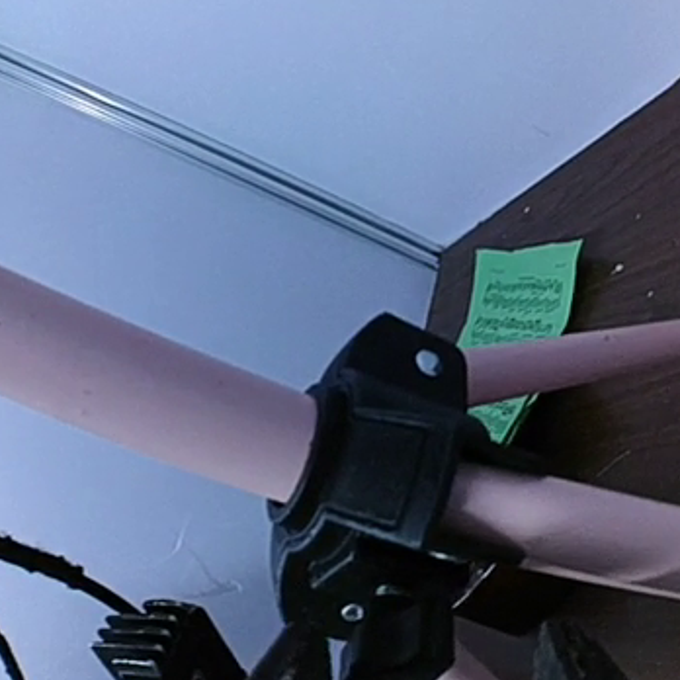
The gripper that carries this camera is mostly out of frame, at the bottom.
What depth would a depth sensor at the camera report for the thin pink rod at (x=85, y=368)? In centimeters, please. No need to be exact. Leave out the unit.
9
is the thin pink rod at (x=85, y=368) on the gripper's right side
Return a boolean.
False
Robot, how far up or down in your own frame do you need to shift to line up with the thin pink rod at (x=85, y=368)? In centimeters, please. No need to be exact. Leave out the unit. Count down as positive.
-4
